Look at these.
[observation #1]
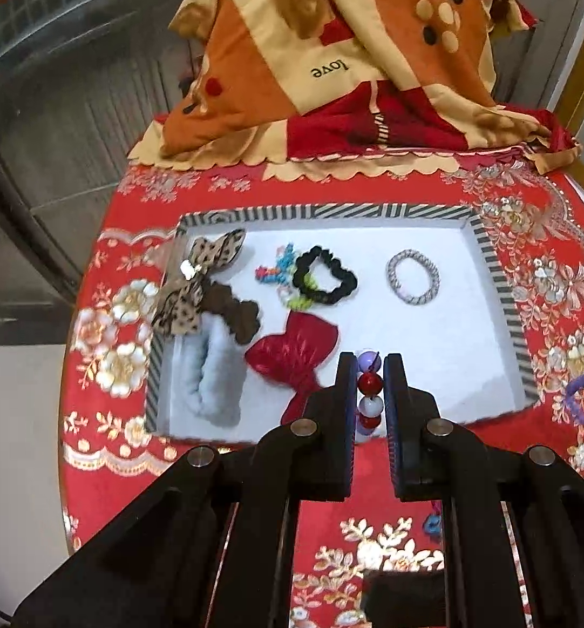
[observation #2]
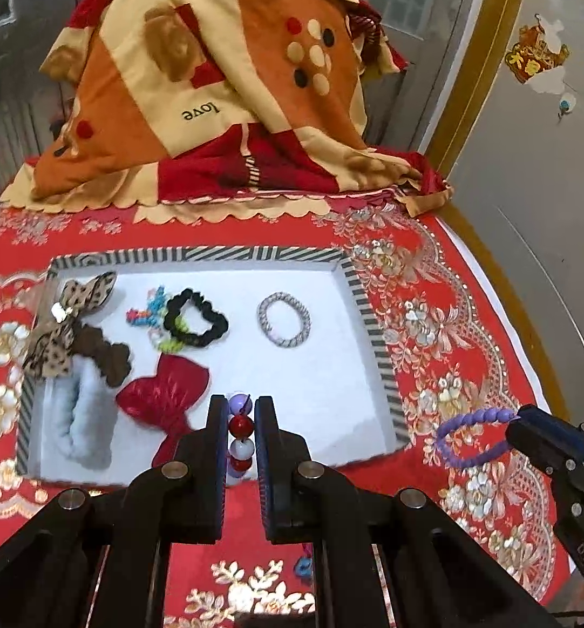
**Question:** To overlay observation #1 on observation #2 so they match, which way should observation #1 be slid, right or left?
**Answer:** left

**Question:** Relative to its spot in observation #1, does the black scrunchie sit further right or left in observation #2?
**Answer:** left

